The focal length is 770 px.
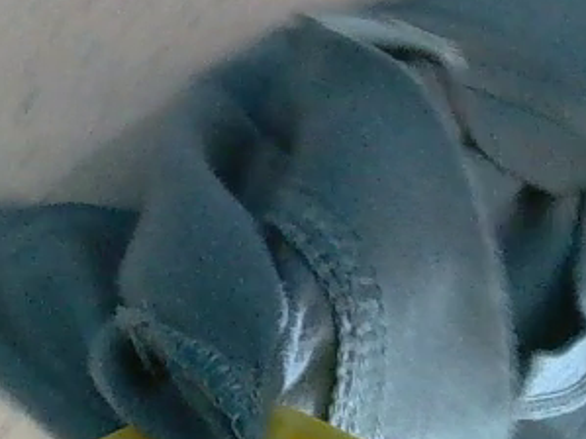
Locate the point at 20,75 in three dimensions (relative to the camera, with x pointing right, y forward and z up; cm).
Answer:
(-9.1, 24.6, 4.8)

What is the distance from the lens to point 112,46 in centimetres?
26.2

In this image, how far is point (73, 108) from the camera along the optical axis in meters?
0.254

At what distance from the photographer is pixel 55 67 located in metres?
0.252

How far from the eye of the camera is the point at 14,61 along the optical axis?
24.6 cm

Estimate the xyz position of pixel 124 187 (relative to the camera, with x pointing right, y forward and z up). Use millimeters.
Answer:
(-58, 260, 11)

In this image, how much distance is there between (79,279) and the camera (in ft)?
0.763

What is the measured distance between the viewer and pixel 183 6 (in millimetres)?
276

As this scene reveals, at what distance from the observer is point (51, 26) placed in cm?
25.3

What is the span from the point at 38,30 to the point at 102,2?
2.6 cm

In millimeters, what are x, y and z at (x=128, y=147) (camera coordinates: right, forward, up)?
(-58, 262, 25)

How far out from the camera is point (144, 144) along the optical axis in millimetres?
265

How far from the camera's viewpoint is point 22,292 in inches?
9.11
